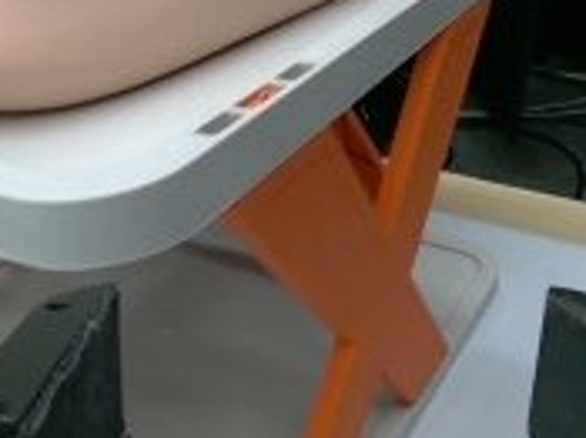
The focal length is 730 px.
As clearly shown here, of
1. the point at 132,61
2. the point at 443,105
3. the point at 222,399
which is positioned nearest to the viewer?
the point at 132,61

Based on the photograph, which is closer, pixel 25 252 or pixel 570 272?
pixel 25 252

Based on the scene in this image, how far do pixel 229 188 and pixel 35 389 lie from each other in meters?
0.069

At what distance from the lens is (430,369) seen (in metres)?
0.291

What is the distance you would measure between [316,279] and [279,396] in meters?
0.136

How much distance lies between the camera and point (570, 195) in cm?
171.7

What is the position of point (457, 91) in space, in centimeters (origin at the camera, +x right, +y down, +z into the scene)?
(5.0, -3.8, 22.9)

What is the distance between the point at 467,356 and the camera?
0.328 metres

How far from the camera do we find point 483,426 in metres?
0.293

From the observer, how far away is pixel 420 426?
29.4cm

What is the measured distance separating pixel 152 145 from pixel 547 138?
197.0 cm

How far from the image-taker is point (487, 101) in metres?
1.942

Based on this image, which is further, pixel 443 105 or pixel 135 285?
pixel 135 285

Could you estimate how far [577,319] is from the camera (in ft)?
0.282

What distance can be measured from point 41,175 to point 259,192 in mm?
45

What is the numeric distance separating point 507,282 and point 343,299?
203mm

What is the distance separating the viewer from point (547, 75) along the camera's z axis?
7.480ft

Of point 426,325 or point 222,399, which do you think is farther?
point 222,399

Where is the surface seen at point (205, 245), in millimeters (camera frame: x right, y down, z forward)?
(-47, 15, 392)

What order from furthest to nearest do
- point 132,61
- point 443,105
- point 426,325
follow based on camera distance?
point 426,325 → point 443,105 → point 132,61

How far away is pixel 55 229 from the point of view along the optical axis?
0.110 metres

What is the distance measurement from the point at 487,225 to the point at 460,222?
15 millimetres

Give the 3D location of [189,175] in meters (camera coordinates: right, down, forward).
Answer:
(-0.017, -0.007, 0.118)
